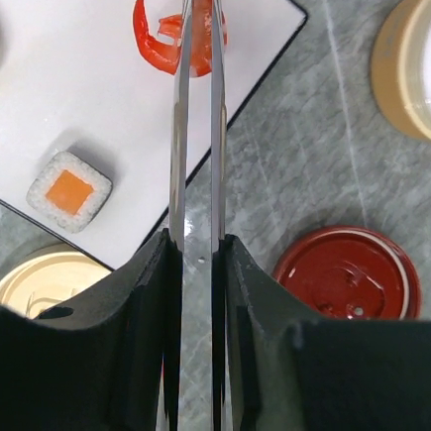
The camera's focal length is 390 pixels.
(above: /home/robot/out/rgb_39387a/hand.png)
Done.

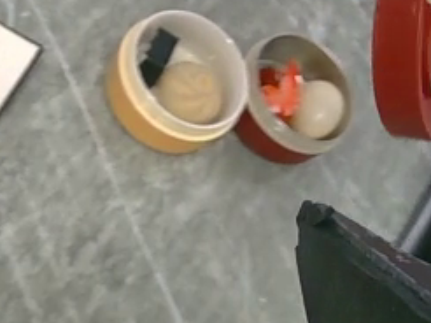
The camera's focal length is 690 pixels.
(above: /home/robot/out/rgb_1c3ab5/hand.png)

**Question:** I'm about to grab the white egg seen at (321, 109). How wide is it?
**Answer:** About 1.7in

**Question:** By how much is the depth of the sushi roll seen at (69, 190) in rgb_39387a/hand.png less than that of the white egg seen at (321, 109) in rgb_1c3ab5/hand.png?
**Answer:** 15.4in

